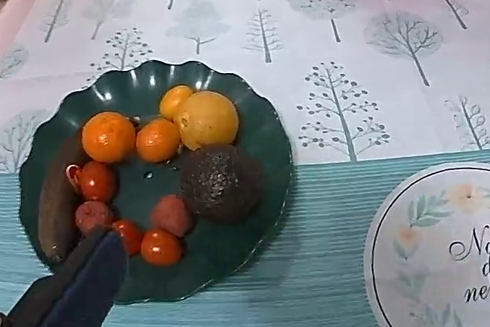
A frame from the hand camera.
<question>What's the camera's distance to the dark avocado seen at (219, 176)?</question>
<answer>Its depth is about 309 millimeters.</answer>
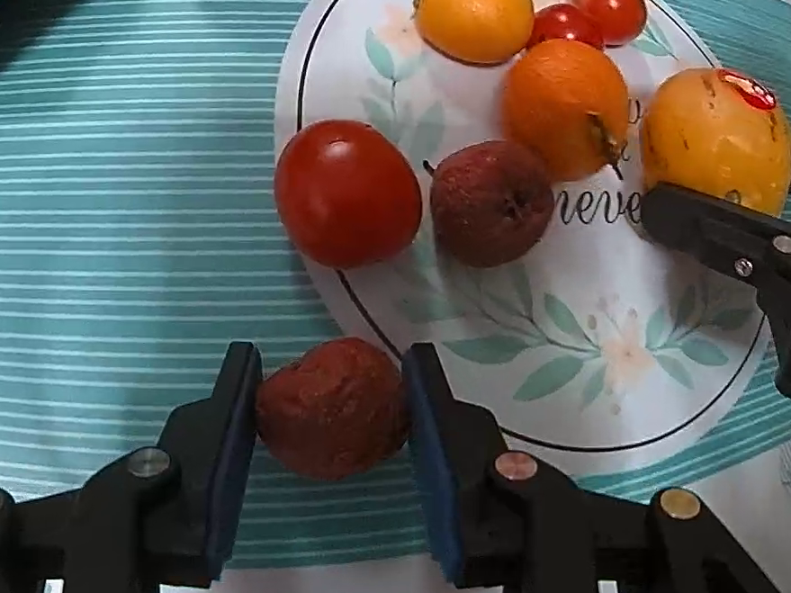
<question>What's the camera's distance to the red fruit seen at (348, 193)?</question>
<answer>Its depth is about 119 millimeters.</answer>
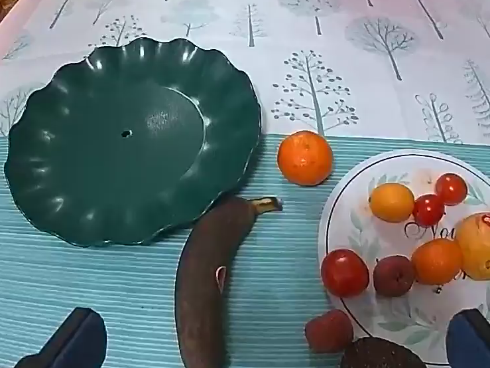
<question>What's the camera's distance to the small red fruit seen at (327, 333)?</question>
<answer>Its depth is about 255 millimeters.</answer>
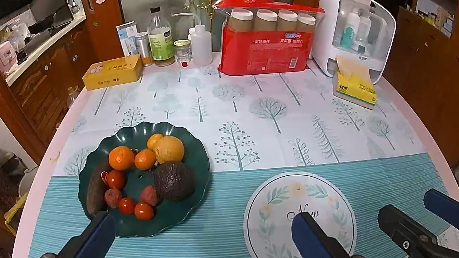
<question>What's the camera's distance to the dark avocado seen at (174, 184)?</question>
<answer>Its depth is about 308 millimeters.</answer>
